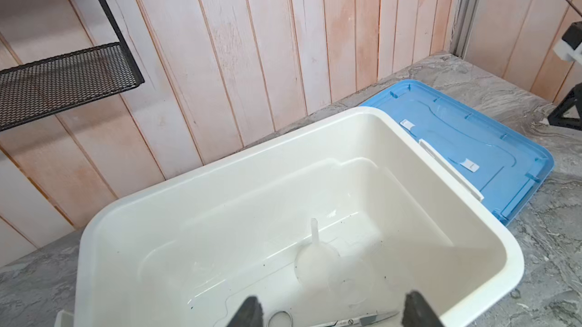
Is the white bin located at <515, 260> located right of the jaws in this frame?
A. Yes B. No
A. Yes
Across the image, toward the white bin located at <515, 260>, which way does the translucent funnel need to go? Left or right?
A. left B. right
B. right
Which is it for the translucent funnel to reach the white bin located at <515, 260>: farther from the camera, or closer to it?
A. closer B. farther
A. closer
